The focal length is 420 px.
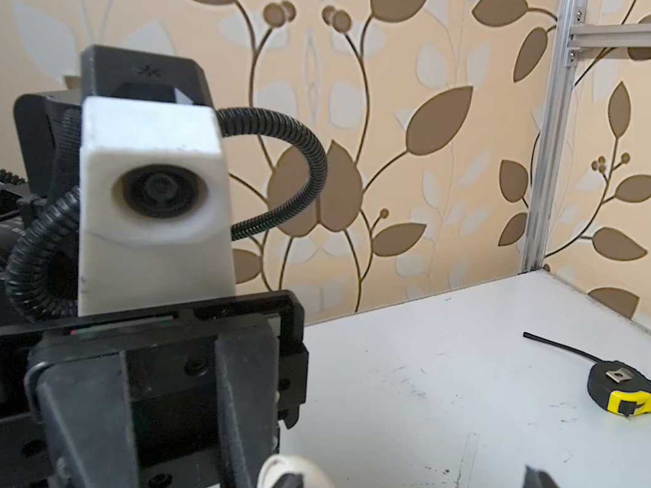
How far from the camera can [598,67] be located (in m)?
0.668

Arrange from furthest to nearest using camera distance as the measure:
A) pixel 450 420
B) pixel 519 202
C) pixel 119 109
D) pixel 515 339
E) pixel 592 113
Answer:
pixel 519 202, pixel 592 113, pixel 515 339, pixel 450 420, pixel 119 109

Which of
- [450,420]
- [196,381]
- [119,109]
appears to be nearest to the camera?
[119,109]

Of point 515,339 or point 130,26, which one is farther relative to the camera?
point 515,339

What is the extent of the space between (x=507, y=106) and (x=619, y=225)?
0.286 meters

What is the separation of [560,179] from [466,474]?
613 mm

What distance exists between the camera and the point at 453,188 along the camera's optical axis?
29.42 inches

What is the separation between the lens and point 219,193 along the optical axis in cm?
14.4

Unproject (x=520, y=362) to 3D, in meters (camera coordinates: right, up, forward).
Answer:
(0.280, -0.157, 0.546)

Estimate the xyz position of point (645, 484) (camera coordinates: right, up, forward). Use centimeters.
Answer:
(32.2, -22.8, 35.6)

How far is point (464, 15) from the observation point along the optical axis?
2.114 feet

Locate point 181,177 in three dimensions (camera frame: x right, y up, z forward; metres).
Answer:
(-0.042, 0.019, 0.140)

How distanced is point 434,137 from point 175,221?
0.624 m

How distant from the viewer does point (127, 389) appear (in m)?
0.143

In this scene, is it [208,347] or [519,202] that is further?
[519,202]

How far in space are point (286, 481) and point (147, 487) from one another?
0.084 meters

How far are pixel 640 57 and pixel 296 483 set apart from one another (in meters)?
0.786

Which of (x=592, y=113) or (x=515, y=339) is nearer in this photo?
(x=515, y=339)

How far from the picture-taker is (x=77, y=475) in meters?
0.125

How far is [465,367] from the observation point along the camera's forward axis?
1.791ft

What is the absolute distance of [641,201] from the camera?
1.998 feet

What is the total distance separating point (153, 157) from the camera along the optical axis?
0.421 ft

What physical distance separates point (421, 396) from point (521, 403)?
12.5 centimetres
